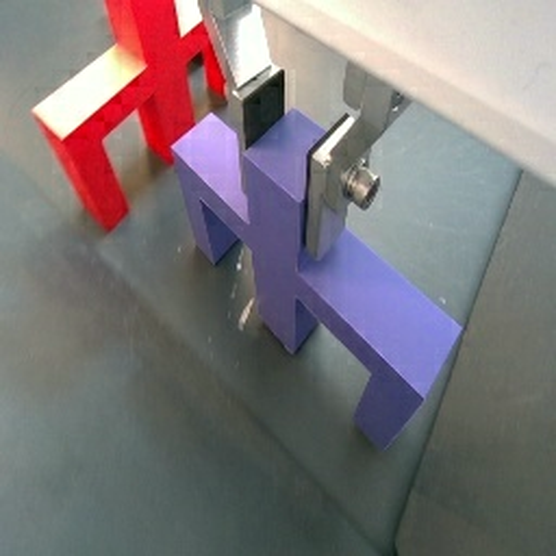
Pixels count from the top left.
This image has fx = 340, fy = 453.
Which of the two, the spot at [437, 298] or the spot at [218, 74], is further from the camera? Answer in a sentence.

It's the spot at [218, 74].

Camera distance of the spot at [504, 313]? No need to be exact. Tell me briefly.

Somewhere near 20cm.

How far is the spot at [283, 257] away from the spot at [437, 298]? No need to be exact. Tell me briefly.

Best guess: 13cm.

How far is the spot at [283, 257] from where the picture was taken? No need to be exact. Tell me briefly.

Approximately 16cm.

Length of the straight line joining the spot at [218, 74] and the spot at [289, 363]? No need to be exact. Answer in a sentence.

That's roughly 20cm.

How far away does the spot at [289, 363] sit from the point where this was shot? No need to be exact. Tell me briefly.

About 21cm.

Give the 3D distance separating the spot at [259, 346] and the spot at [504, 313]. No need to be exact. Tell me briefly.

~15cm

